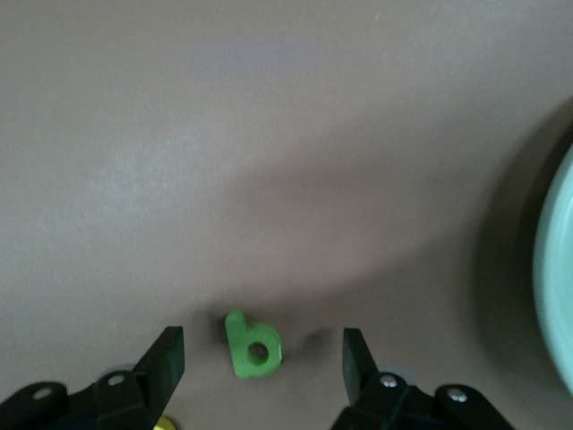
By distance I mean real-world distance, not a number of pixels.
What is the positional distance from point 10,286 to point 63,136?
0.264ft

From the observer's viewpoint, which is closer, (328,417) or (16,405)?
(16,405)

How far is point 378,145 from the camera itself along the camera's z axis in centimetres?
15.9

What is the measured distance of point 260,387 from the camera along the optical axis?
17.5 centimetres

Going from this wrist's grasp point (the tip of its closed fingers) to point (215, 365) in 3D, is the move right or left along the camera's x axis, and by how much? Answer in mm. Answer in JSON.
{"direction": "left", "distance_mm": 26}

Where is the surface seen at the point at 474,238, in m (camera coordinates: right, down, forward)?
(0.087, 0.010, 0.162)

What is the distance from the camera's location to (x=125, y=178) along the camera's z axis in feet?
0.539

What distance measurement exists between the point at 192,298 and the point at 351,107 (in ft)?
0.388

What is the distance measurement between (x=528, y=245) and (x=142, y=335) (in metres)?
0.192

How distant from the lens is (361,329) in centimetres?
17.0

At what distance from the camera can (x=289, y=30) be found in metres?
0.155

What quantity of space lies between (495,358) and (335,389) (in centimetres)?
8.0

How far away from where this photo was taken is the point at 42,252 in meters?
0.170

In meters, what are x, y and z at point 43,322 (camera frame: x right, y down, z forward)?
(-0.124, 0.054, 0.174)

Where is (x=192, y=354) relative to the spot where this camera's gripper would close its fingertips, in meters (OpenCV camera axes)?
(-0.037, 0.010, 0.010)

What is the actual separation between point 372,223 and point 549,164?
8.5 centimetres

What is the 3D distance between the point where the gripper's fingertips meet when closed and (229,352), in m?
0.023

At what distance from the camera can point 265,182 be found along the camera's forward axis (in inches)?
6.41

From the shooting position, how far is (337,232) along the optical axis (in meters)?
0.165

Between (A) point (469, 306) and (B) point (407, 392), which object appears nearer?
(B) point (407, 392)

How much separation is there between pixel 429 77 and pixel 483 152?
0.042 meters

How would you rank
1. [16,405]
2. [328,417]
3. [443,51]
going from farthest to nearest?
[328,417], [443,51], [16,405]

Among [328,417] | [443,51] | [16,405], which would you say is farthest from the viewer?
[328,417]

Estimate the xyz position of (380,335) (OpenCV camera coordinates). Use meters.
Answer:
(0.045, 0.058, 0.170)

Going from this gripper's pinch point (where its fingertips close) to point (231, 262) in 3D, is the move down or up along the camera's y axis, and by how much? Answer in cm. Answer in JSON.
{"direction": "up", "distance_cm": 3.7}

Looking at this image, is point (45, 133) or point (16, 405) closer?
point (16, 405)

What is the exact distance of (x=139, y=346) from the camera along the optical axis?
0.174 m
